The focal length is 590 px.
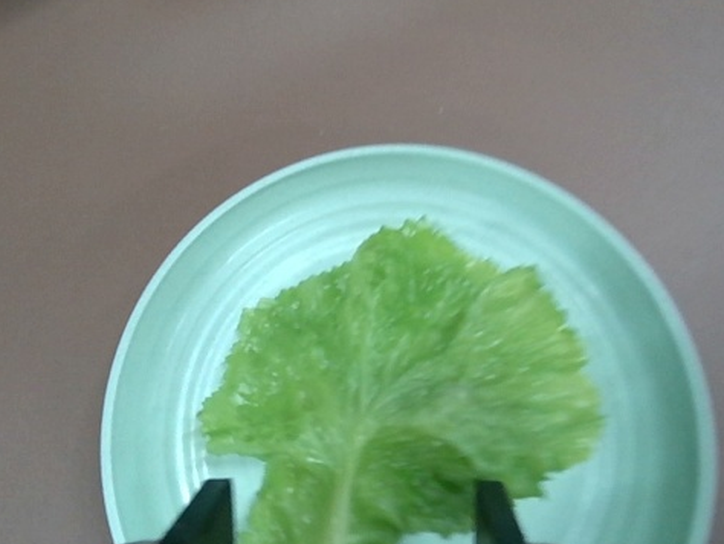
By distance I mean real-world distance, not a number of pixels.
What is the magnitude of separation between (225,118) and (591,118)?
16.2 centimetres

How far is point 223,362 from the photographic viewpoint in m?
0.209

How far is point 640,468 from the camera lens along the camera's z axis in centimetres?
19.3

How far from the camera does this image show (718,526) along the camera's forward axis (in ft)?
0.652

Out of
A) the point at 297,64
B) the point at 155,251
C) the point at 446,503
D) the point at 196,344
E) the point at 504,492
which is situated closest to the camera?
the point at 504,492

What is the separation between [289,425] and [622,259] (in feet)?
0.432

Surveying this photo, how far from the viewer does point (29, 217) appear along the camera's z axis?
0.240m

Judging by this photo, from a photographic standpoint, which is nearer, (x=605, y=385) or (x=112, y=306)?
(x=605, y=385)

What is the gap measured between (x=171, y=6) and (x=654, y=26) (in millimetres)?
229

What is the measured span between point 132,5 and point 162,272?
14.9 cm

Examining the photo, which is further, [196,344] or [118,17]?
[118,17]

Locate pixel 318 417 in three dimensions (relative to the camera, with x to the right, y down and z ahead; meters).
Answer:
(-0.014, 0.048, 0.194)

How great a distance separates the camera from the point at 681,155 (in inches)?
10.18

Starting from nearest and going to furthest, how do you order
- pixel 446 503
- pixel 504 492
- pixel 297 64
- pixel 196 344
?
pixel 504 492 → pixel 446 503 → pixel 196 344 → pixel 297 64

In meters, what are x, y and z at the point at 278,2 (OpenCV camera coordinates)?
(-0.038, -0.125, 0.284)

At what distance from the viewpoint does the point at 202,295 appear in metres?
0.213

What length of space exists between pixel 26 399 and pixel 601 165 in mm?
246

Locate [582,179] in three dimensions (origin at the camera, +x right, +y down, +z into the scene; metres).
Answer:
(0.095, -0.040, 0.252)

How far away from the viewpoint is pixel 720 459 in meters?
0.208

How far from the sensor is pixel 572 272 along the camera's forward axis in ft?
0.719

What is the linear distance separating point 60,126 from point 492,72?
0.189m

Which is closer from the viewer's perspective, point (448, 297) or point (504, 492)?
point (504, 492)

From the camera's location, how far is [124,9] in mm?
280
